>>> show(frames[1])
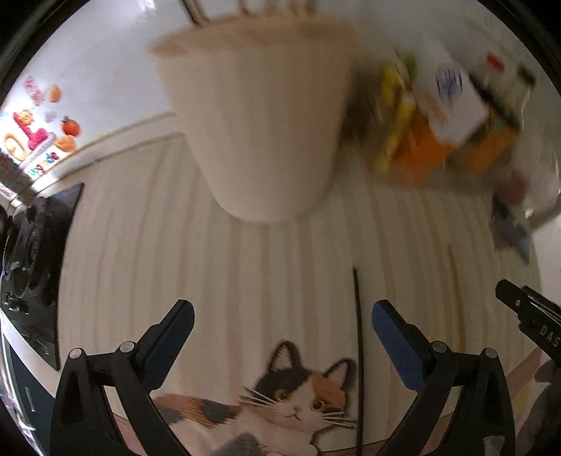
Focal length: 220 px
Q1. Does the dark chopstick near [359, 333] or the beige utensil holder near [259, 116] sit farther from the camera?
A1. The dark chopstick.

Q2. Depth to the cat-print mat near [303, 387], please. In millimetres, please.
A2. 192mm.

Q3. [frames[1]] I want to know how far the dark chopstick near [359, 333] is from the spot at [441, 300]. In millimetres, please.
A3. 128mm.

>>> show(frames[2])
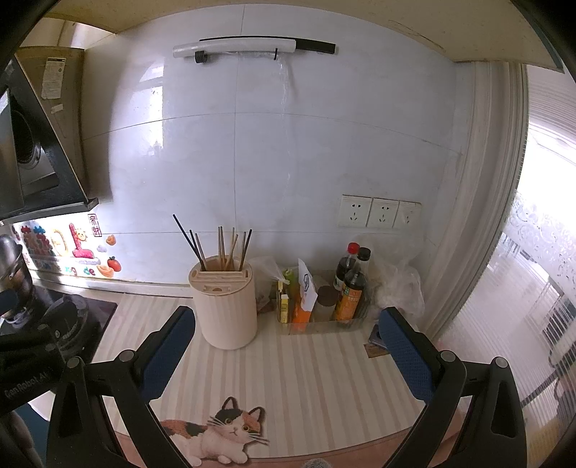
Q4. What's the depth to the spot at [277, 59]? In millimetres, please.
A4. 343mm.

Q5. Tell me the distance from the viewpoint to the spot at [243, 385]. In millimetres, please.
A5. 405mm.

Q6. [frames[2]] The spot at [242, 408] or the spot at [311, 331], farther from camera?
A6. The spot at [311, 331].

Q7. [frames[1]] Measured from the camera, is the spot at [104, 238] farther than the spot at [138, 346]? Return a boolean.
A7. True

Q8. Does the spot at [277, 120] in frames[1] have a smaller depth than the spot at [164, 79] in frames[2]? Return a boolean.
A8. True

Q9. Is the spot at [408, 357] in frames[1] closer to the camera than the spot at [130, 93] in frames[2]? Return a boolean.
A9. True

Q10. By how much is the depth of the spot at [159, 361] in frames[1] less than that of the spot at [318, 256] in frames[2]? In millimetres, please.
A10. 534mm.

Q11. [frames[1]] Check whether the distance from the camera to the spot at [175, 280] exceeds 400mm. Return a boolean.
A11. False

